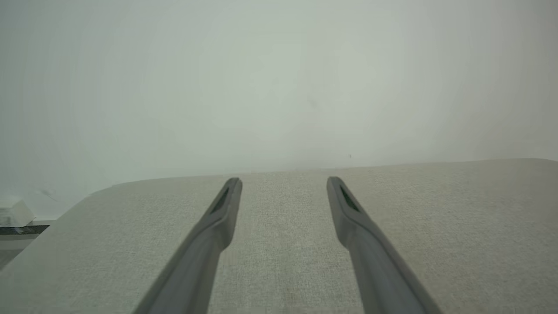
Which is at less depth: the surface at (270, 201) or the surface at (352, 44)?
the surface at (270, 201)

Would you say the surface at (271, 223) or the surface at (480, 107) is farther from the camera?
the surface at (480, 107)

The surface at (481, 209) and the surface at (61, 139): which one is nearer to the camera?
the surface at (481, 209)

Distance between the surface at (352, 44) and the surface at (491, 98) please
about 20 inches

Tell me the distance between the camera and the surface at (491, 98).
about 26 inches

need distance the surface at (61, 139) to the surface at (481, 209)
about 40 inches

